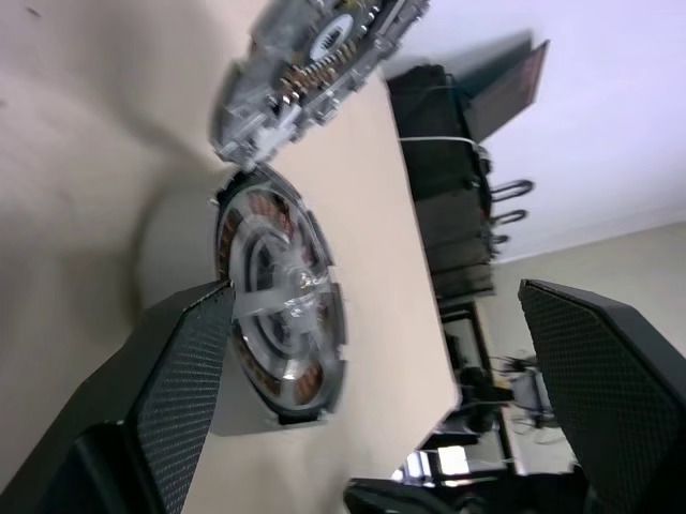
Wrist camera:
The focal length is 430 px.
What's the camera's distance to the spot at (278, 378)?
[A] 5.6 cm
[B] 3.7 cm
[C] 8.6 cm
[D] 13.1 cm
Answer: D
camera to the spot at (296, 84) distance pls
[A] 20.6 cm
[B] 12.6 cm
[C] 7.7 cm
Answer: B
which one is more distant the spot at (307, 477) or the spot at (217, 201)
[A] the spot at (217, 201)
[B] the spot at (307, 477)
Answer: B
